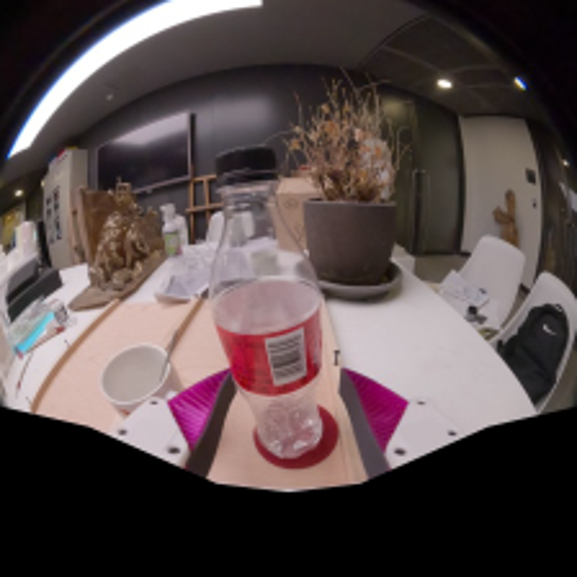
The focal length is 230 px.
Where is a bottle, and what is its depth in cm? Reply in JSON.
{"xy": [266, 294], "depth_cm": 10.4}
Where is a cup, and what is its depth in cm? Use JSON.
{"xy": [130, 377], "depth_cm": 19.7}
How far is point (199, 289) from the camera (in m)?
0.536
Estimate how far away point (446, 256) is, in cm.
307.3
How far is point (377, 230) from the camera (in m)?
0.418
